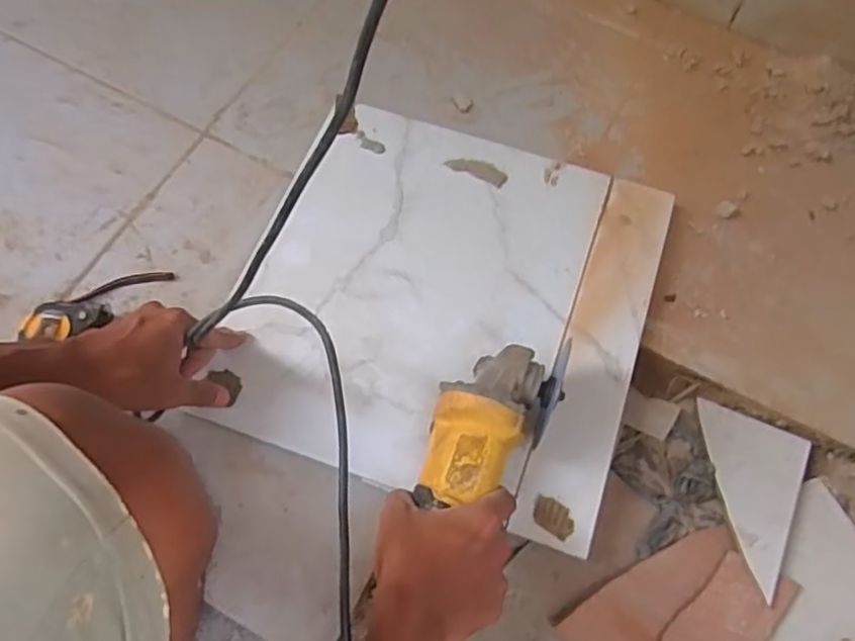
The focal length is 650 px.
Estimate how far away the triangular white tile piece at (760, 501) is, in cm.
62.4
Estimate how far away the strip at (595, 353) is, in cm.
63.3
